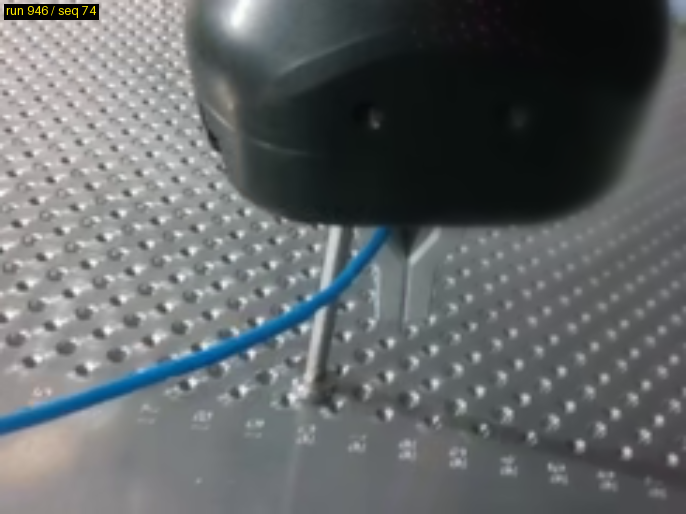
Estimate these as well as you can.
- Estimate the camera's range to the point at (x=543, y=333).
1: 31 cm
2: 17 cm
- 1
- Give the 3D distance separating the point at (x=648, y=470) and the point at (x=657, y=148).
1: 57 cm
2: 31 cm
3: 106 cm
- 2
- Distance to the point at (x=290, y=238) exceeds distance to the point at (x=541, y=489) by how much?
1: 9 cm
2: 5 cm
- 1
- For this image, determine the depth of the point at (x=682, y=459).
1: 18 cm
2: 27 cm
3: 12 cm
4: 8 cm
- 2
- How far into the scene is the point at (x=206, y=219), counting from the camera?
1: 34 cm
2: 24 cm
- 1
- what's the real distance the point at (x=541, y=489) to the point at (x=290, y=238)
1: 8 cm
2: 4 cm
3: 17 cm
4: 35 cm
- 3
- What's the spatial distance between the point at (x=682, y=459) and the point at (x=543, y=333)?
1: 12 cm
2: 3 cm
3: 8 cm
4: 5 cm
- 3
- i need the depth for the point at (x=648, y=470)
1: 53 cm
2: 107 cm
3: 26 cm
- 3
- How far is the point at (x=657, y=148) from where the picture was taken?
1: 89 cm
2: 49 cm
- 2
